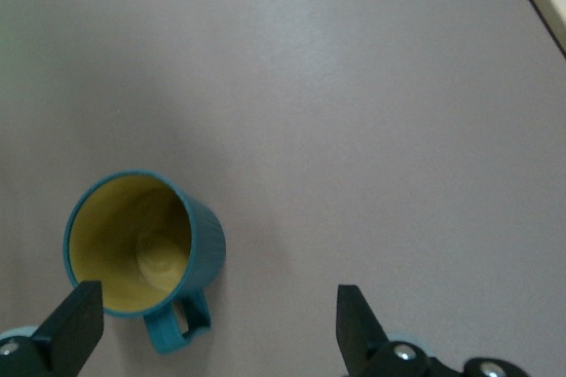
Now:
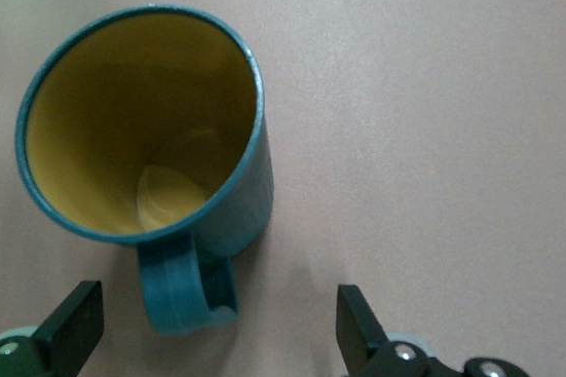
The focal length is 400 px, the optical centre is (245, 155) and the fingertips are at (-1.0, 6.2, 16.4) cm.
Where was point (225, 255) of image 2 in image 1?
[199, 287]
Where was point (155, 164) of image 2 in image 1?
[145, 232]
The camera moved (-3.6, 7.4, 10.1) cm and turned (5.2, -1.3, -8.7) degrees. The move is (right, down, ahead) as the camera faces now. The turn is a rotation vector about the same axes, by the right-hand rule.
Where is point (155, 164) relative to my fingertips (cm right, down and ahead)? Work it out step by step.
Match in image 1: (145, 232)
Lens distortion: small
With the camera's turn undone = (145, 232) rotated by (-5.2, 1.3, 8.7) degrees = (139, 254)
Shift in y = 254 − 164 = 90 px
Pixels from centre = 254 − 155 = 99 px
Depth = (focal length × move down − pixels from centre × move ahead) / shift = (400 × 7.4 − 99 × 10.1) / 90 = (2960 − 999.9) / 90 = 1960.1 / 90 = 21.8 cm
Right of the camera = (x − centre x) × depth / focal length = (155 − 245) × 21.8 / 400 = -4.9 cm
Down from the camera = (y − centre y) × depth / focal length = (164 − 155) × 21.8 / 400 = 0.5 cm
Offset = (right, down, depth) − fingertips = (-4.9, 0.5, 21.8) − (-1.0, 6.2, 16.4) = (-3.9, -5.7, 5.4) cm
Between the fingers? no
